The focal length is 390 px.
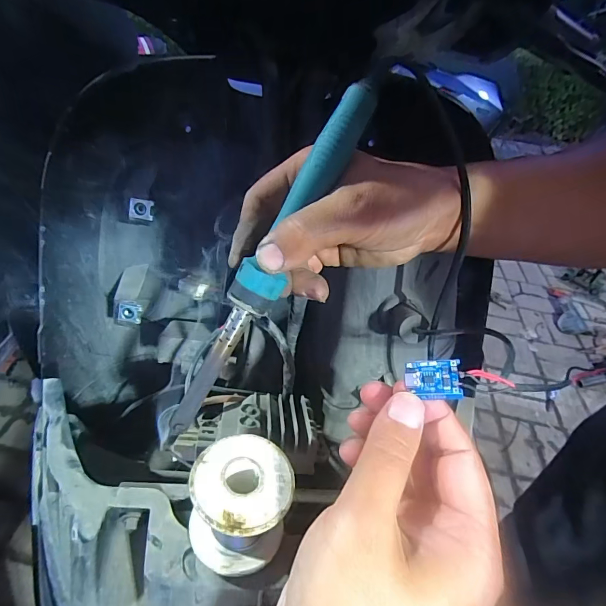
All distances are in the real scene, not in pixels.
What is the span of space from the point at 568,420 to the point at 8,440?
1.617 m

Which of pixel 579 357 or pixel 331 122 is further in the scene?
pixel 579 357

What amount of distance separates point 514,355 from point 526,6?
4.379 ft

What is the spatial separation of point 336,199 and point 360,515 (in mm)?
145

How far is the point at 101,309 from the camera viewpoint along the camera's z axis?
13.84 inches

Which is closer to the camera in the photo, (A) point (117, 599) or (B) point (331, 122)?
(B) point (331, 122)

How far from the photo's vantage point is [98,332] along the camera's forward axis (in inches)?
14.06

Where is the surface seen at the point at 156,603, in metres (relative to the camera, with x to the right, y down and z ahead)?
(-0.080, 0.162, 0.205)

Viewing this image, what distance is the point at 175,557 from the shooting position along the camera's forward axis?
0.700ft

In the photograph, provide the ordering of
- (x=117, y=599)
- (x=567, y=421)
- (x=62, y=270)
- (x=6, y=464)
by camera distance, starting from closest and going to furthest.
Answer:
(x=117, y=599) < (x=62, y=270) < (x=6, y=464) < (x=567, y=421)

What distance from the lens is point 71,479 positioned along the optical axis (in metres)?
0.233

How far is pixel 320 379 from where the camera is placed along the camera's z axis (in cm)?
34.4

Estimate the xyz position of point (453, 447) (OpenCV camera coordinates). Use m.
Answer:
(0.074, 0.072, 0.201)

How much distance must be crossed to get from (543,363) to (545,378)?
63 mm

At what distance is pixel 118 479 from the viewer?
0.303 meters

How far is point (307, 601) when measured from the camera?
160 mm

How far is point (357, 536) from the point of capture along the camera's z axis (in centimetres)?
16.5

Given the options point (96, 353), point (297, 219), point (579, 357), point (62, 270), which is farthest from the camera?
point (579, 357)

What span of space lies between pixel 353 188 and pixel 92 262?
0.254 meters

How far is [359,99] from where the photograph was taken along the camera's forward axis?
0.192m

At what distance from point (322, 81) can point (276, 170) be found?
0.099 m

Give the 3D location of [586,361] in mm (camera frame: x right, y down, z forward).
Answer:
(994, 202, 1457)

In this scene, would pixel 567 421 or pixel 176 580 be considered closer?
pixel 176 580
